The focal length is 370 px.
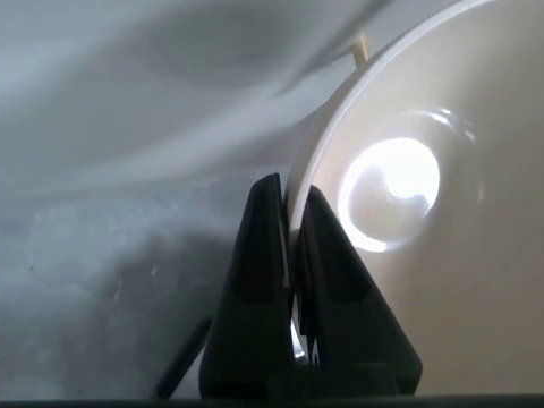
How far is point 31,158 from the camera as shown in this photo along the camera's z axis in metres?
0.27

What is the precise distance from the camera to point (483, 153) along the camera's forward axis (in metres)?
0.17

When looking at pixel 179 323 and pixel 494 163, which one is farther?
pixel 179 323

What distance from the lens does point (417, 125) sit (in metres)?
0.16

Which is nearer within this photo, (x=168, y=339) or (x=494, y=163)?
(x=494, y=163)

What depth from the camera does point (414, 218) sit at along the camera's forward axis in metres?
0.18

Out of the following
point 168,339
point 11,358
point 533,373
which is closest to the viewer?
point 533,373

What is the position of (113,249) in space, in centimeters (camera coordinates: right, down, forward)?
(-29.8, 8.7, 67.8)

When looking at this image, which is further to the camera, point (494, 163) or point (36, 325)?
point (36, 325)

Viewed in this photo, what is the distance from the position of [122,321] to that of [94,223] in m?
0.19

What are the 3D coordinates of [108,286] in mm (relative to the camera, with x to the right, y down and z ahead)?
(-304, 153, 666)

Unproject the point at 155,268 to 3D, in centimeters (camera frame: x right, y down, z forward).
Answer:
(-22.7, 12.5, 70.7)

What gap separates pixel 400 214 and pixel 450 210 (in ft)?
0.08

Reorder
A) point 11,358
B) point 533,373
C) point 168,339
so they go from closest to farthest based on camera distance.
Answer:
point 533,373, point 11,358, point 168,339

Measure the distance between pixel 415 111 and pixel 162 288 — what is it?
64.9cm

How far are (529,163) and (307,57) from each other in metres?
0.12

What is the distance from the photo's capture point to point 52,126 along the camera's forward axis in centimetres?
21.9

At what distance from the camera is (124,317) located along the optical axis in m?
0.67

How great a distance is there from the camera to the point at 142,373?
675 millimetres

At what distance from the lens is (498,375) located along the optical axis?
0.15m

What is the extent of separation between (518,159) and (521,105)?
0.02 metres

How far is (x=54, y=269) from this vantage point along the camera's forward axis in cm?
63.2
